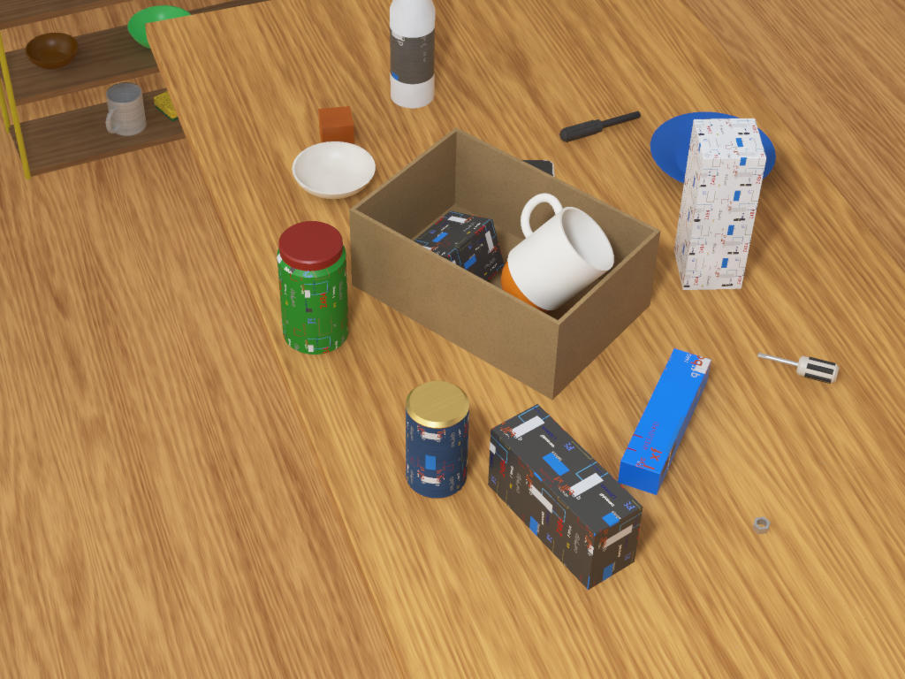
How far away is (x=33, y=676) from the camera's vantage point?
8.522ft

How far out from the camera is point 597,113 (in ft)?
7.42

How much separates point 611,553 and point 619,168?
668 mm

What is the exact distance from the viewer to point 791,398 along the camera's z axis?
1894 millimetres

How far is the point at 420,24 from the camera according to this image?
216.8cm

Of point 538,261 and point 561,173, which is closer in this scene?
point 538,261

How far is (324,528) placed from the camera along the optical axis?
9.233ft

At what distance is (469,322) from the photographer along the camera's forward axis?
190.2 centimetres

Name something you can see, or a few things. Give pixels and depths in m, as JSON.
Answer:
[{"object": "jar", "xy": [313, 287], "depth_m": 1.847}]

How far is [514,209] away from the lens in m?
2.05

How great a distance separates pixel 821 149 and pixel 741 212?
1709mm

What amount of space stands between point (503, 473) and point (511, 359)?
0.18 m

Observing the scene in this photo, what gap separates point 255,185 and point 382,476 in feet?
1.70

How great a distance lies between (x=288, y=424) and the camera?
2978mm

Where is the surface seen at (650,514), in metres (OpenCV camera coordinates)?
(0.210, 0.186, 1.772)

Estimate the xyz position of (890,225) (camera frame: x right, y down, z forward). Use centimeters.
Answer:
(89.3, -23.1, 338.9)

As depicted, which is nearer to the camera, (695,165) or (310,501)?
(695,165)

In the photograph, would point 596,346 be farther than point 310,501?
No
